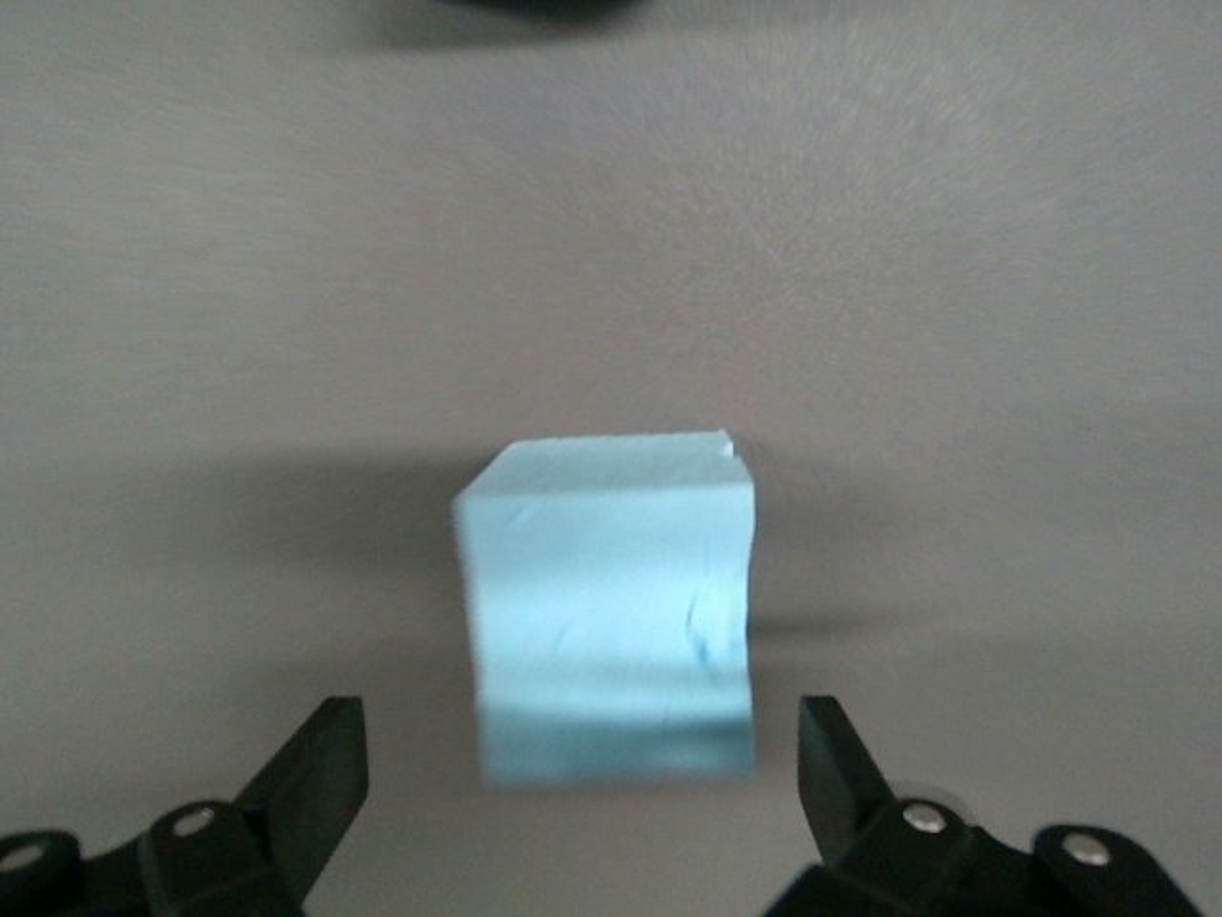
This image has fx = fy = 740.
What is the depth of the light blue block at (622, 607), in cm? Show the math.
Physical size ≈ 5.4 cm
Endpoints: (469, 614), (745, 602)
Size in the image = √((745 - 469)² + (614 - 602)²) = 276 px
Depth = focal length × physical size / size in the image = 740 × 5.4 / 276 = 14.5 cm
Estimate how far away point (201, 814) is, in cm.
10.5
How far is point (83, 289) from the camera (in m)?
0.198
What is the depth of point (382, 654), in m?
0.218
